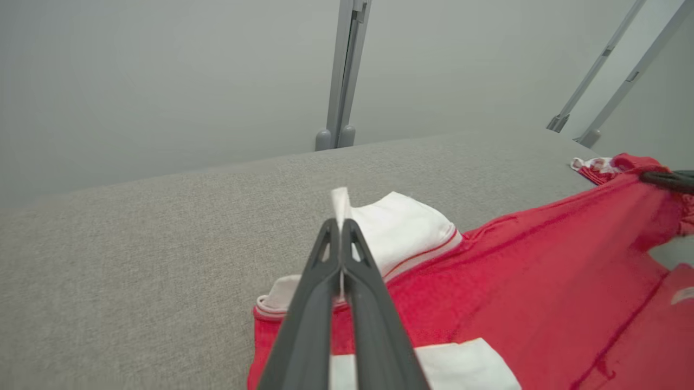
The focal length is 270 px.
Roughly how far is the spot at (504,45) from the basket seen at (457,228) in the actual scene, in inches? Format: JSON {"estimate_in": null}
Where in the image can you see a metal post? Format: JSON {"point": [341, 71]}
